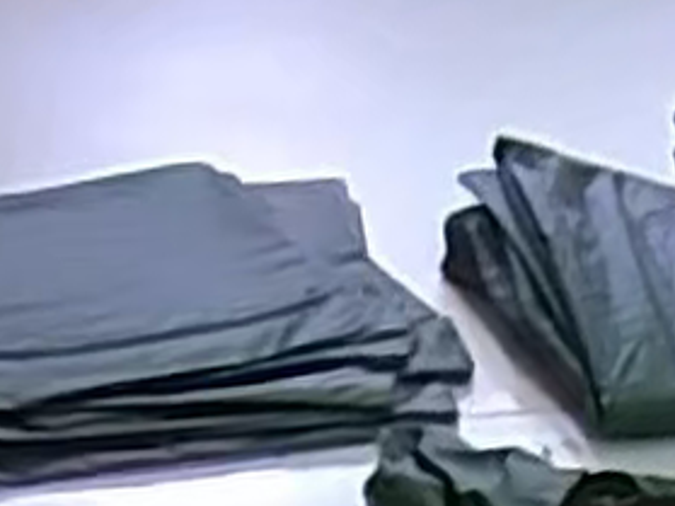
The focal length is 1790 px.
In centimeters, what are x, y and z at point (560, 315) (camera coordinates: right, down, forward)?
(12.9, 3.7, 106.4)

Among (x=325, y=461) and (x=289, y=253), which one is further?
(x=289, y=253)

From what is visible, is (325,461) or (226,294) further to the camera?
(226,294)

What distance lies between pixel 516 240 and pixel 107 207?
276mm

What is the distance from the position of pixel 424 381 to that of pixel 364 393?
0.049 metres

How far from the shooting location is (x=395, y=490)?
0.818m

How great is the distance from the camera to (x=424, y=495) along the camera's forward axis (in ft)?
2.626

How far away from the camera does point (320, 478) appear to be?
0.924m

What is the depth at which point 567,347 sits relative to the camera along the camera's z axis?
1.013 metres

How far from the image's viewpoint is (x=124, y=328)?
107.8 cm

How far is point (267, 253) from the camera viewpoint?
1.190 metres

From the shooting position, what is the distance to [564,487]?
782mm

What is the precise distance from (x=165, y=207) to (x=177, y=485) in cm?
33.3

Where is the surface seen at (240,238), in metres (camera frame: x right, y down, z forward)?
(-0.065, -0.010, 1.203)

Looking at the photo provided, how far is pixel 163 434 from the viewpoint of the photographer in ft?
3.143

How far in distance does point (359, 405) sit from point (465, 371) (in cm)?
9.0

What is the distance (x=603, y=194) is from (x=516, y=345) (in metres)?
0.173

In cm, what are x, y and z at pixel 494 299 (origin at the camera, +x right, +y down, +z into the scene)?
(9.9, 2.9, 114.6)

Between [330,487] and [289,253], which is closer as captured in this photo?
[330,487]

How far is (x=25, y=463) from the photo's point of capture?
0.927 m

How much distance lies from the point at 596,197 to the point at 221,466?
1.196ft
